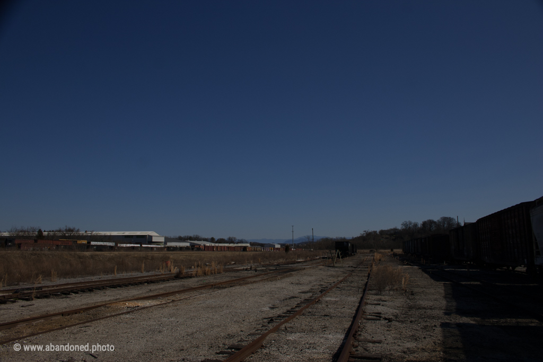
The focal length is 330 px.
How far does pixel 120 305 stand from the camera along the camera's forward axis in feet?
34.7

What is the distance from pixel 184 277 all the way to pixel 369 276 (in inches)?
441

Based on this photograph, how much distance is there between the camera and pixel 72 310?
9.22 metres

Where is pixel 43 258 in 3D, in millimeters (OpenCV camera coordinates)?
(-20201, 6851, 29625)

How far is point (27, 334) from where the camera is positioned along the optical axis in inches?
279

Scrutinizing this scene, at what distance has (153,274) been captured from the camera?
918 inches

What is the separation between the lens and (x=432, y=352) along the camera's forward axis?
19.3 ft

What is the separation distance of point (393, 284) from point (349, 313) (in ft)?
20.8

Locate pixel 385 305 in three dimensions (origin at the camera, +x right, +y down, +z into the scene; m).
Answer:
(3.65, 3.98, 10.74)

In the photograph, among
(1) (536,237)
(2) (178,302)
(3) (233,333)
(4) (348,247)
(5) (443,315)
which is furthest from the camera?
(4) (348,247)

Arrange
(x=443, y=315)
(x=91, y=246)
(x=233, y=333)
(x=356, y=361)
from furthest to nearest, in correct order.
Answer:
(x=91, y=246) > (x=443, y=315) > (x=233, y=333) > (x=356, y=361)

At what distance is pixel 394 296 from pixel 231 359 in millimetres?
9406

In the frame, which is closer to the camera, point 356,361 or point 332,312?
point 356,361

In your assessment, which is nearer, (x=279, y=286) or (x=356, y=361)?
(x=356, y=361)

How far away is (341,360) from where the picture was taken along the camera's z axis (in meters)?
5.14

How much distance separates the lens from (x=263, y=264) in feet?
120

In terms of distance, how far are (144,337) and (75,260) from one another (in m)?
32.1

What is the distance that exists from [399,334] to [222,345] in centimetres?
373

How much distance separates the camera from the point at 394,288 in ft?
47.2

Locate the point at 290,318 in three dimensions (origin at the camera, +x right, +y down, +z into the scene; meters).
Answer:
(0.48, 3.41, 8.29)

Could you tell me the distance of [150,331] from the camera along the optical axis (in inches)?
290

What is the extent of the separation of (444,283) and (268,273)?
1111 centimetres

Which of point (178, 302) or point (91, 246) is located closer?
point (178, 302)
